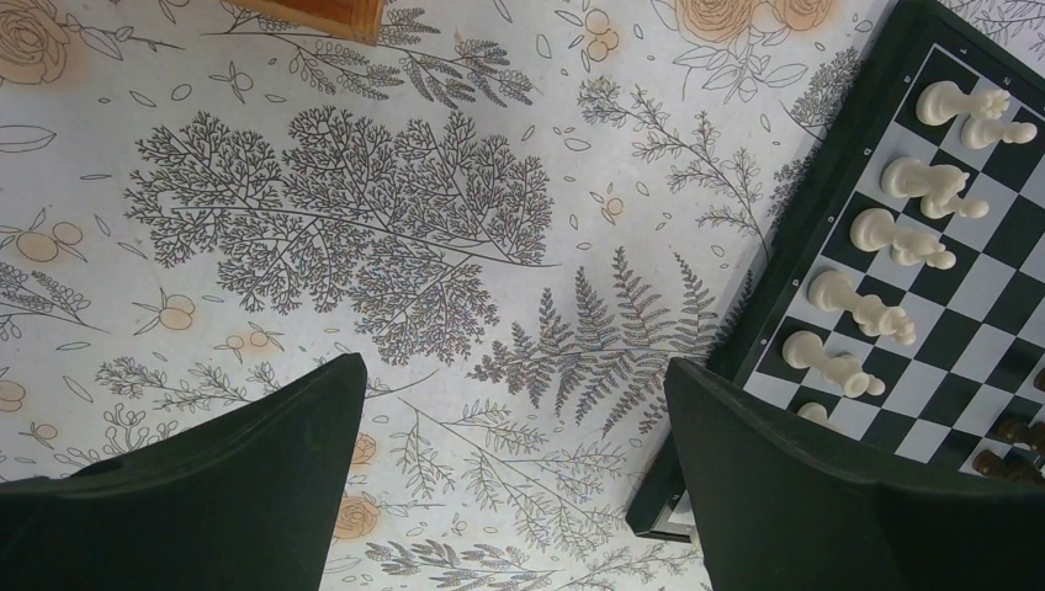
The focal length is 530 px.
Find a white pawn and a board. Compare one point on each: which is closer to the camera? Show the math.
White pawn: at (839, 368), depth ≈ 24.4 cm
Board: at (959, 376), depth ≈ 29.8 cm
Compare the depths: 24.4 < 29.8
Answer: white pawn
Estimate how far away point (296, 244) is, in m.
0.202
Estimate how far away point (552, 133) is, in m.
0.210
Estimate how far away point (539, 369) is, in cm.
25.0
